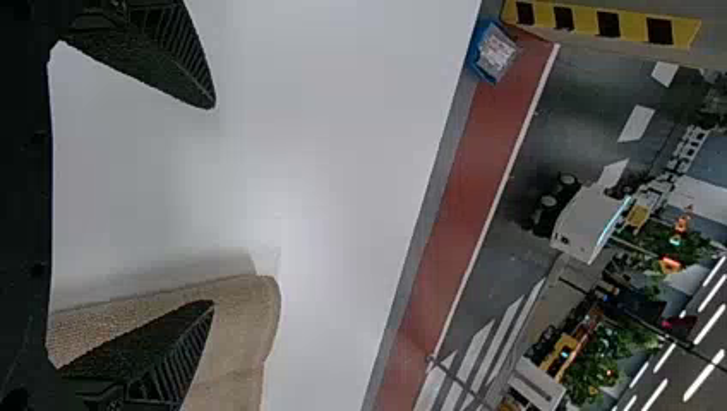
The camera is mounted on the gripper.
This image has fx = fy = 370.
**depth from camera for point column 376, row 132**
0.36 m

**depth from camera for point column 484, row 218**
2.92 m

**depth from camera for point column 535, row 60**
2.41 m

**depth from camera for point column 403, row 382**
3.26 m

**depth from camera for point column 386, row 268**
0.49 m

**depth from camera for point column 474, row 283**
3.43 m

